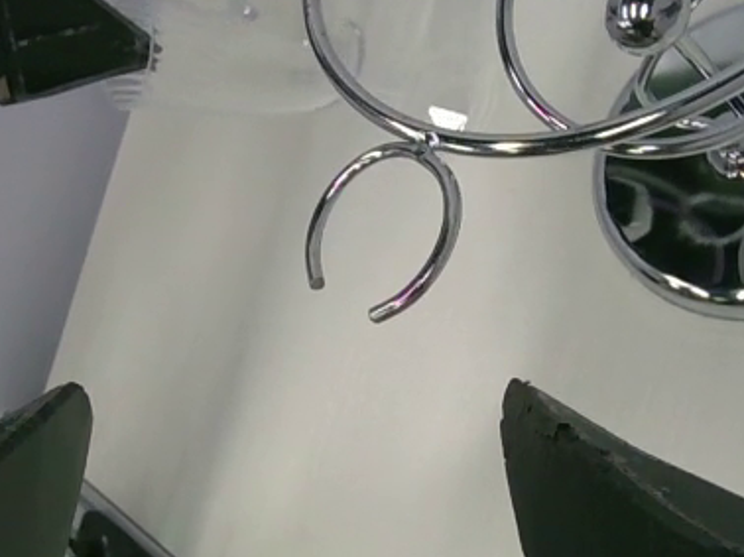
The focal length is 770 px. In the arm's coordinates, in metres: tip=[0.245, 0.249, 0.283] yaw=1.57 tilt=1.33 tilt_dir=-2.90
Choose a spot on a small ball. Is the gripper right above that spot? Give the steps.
Small ball: pixel (650, 4)
Where the gripper would land: (726, 500)
Error right in the image ≈ 0.074 m, after correcting for the viewing angle (in raw pixels, the point is left of the landing spot)
Error up in the image ≈ 0.056 m
Image right, in the arm's axes = (cos(yaw), sin(yaw)) = (cos(1.57), sin(1.57)) = (0.001, 1.000)
Image up, in the arm's axes = (-sin(yaw), cos(yaw)) = (-1.000, 0.001)
Move = error right × image right + error up × image up = 0.074 × (0.001, 1.000) + 0.056 × (-1.000, 0.001) = (-0.056, 0.074) m
New position = tip + move = (0.245, 0.249) + (-0.056, 0.074) = (0.189, 0.323) m
Distance to move = √((-0.056)² + 0.074²) = 0.093 m
Lined up (within 0.02 m)? 0.093 ≥ 0.02, so no
